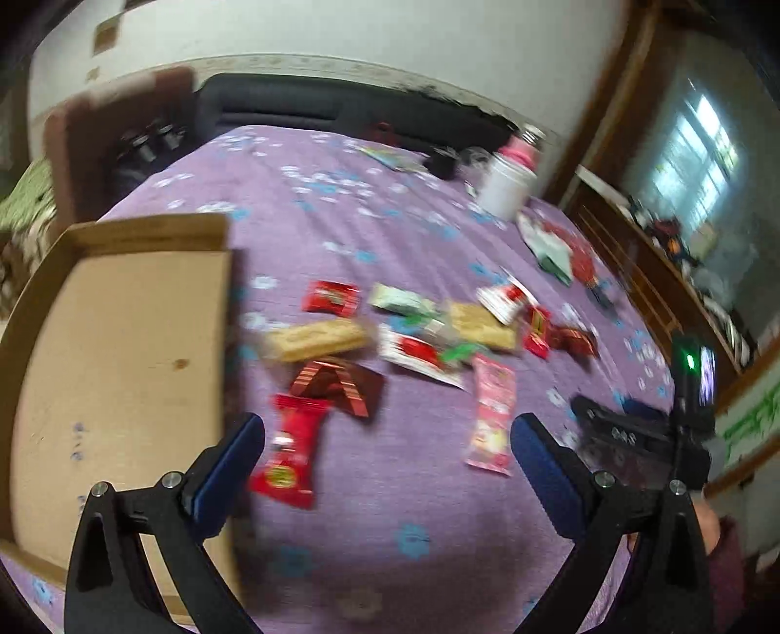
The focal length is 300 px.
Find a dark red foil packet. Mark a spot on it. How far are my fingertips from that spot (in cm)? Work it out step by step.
Where the fingertips would meet: at (387, 406), depth ≈ 13.1 cm
Dark red foil packet: at (337, 298), depth ≈ 24.2 cm
Forward = object depth - fingertip depth = 24.2 - 13.1 = 11.1 cm
Right of the fingertips ≈ -4.1 cm
Down from the fingertips ≈ -5.9 cm
Straight-line distance = sqrt(forward^2 + right^2 + down^2) = sqrt(11.1^2 + (-4.1)^2 + (-5.9)^2) = 13.2 cm
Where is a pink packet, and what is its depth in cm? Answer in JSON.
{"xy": [488, 447], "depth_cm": 18.7}
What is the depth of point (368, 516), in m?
0.151
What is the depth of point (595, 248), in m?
1.060
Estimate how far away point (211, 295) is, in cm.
21.9
